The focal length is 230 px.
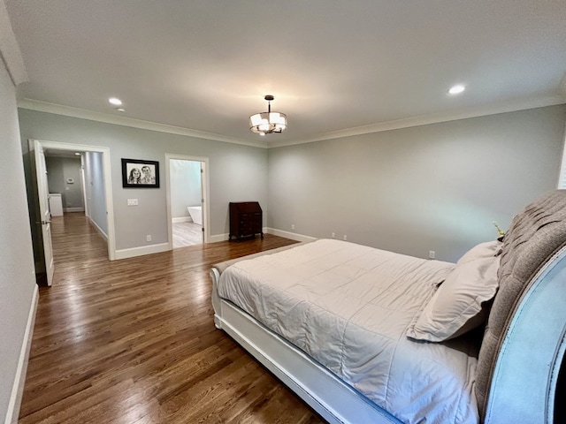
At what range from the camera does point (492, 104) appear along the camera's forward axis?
3.16 m

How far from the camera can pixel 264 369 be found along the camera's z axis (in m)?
1.84

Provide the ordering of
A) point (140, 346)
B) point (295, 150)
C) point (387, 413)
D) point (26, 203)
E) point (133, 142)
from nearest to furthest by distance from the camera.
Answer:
point (387, 413), point (140, 346), point (26, 203), point (133, 142), point (295, 150)

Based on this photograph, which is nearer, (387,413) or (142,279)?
(387,413)

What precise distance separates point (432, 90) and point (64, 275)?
5.79 m

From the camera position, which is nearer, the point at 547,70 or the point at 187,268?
the point at 547,70

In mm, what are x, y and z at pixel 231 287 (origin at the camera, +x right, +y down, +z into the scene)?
(-468, 684, 2084)

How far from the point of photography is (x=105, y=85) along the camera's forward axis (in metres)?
2.71

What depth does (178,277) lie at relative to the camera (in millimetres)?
3539

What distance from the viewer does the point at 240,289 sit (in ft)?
6.57

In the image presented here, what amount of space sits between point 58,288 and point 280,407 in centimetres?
344

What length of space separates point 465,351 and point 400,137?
3.79 meters

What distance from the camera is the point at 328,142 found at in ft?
16.9

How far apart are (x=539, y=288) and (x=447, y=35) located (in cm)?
192

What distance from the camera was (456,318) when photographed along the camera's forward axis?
3.61 feet

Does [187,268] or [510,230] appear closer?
[510,230]

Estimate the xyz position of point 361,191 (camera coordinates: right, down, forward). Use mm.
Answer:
(1592, -423, 4688)

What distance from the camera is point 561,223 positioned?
811 millimetres

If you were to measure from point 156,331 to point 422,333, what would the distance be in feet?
7.59

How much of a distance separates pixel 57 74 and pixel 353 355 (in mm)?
3781

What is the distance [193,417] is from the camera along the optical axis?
1453 mm

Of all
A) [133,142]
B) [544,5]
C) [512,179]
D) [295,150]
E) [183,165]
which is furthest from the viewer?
[183,165]

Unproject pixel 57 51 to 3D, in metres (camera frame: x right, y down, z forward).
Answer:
(-1.98, -1.41, 2.02)
